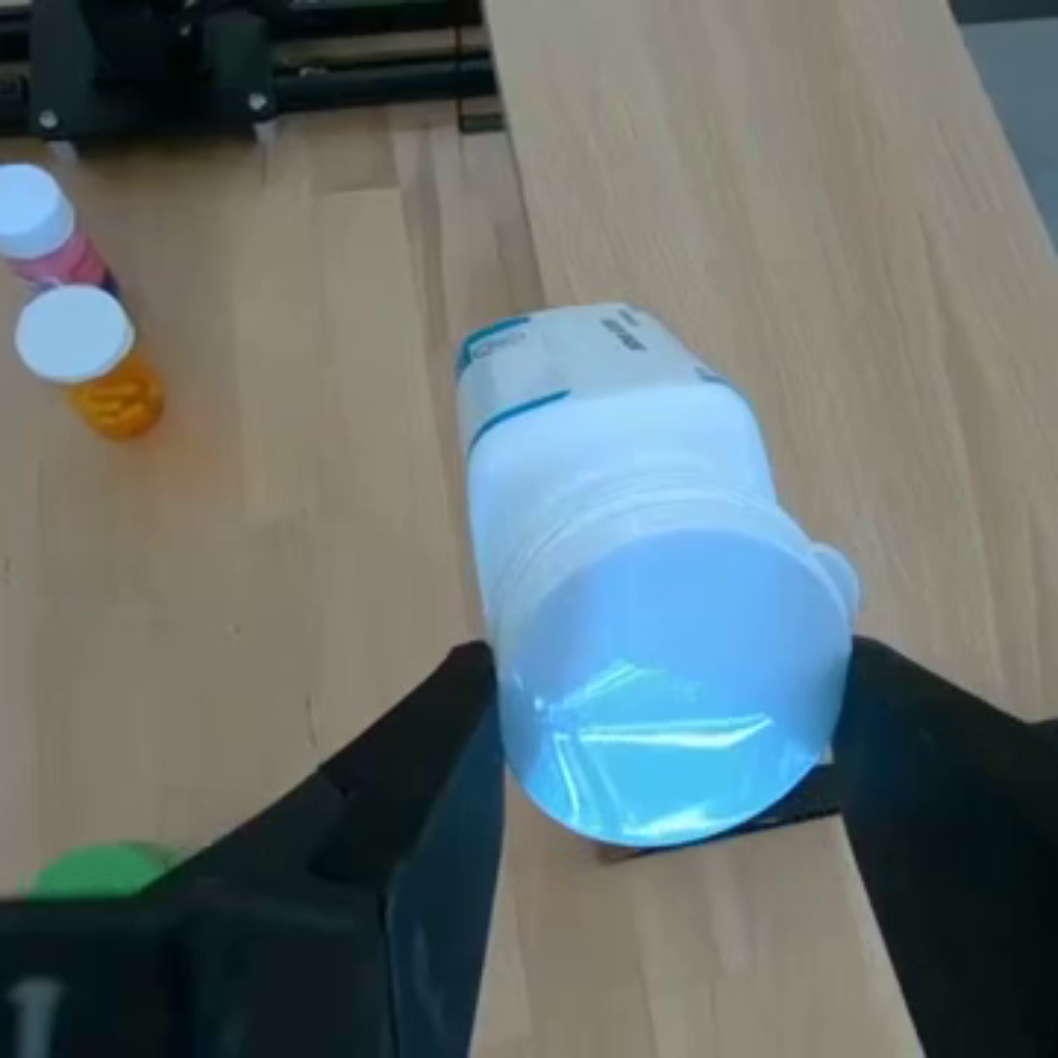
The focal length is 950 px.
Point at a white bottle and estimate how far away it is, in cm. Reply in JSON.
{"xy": [668, 603], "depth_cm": 8.5}
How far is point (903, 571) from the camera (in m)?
0.294
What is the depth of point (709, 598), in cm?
8.5
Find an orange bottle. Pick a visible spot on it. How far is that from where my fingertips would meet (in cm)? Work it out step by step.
Where the fingertips would meet: at (676, 682), depth ≈ 10.9 cm
Orange bottle: at (74, 336), depth ≈ 39.8 cm
Ahead = object depth − fingertip depth = 39.8 − 10.9 = 28.9 cm
Right of the fingertips ≈ -22.6 cm
Down from the fingertips ≈ -9.6 cm
Distance = √(ahead² + right² + down²) = √(28.9² + (-22.6)² + (-9.6)²) = 37.9 cm
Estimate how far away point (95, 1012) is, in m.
0.035
